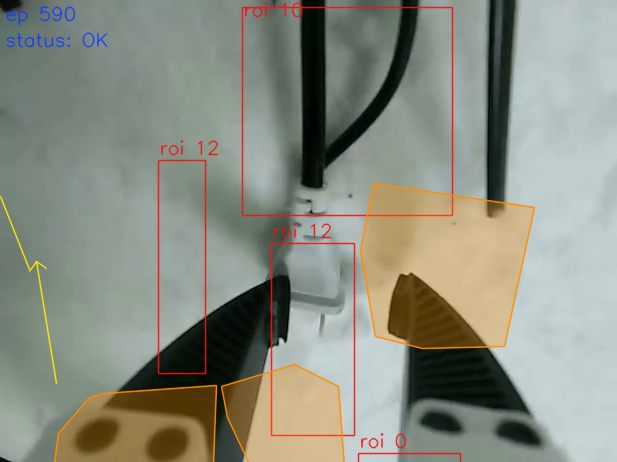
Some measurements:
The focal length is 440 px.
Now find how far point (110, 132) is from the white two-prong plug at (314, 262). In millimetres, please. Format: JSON {"value_mm": 60}
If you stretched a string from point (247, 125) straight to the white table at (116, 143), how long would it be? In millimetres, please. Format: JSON {"value_mm": 33}
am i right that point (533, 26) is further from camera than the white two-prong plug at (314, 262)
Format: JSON {"value": false}
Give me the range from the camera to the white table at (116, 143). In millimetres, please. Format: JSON {"value_mm": 108}
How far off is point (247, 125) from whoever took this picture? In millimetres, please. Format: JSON {"value_mm": 103}
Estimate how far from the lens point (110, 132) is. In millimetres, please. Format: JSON {"value_mm": 107}
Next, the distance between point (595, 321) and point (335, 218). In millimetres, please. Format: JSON {"value_mm": 83}
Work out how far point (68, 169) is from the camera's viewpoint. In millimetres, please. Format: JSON {"value_mm": 113}
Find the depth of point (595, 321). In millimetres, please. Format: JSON {"value_mm": 128}
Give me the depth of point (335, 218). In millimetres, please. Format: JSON {"value_mm": 115}
